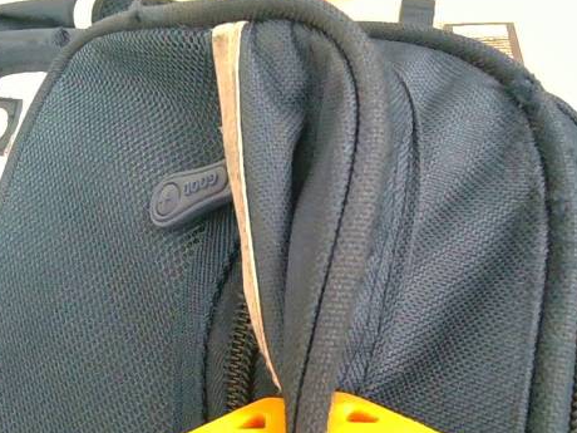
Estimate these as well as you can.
Query: What's the length of the vector from the spot at (458, 335) to the spot at (550, 277) in m? Roughly is fine. Leave out the unit.
Result: 0.02
Query: Range to the backpack at (467, 256) in m? Roughly is fine. Leave out the unit.
Result: 0.10
Query: What distance is the spot at (92, 417) from the camera at in m? Roughly is fine. Leave out the unit.
Result: 0.12
Query: Work out how far the spot at (255, 123) is from the backpack at (467, 256). Measure in m. Roughly is fine. Leave out the unit.
Result: 0.05
Query: Camera distance of the spot at (251, 141) in m? Roughly is fine. Leave out the unit.
Result: 0.10
Query: Depth to the spot at (202, 124), please. Measure in m. Roughly is fine. Leave out the unit.
Result: 0.12
Query: At what distance from the camera does the spot at (364, 127) appear in m? Roughly is fine. Leave out the unit.
Result: 0.08
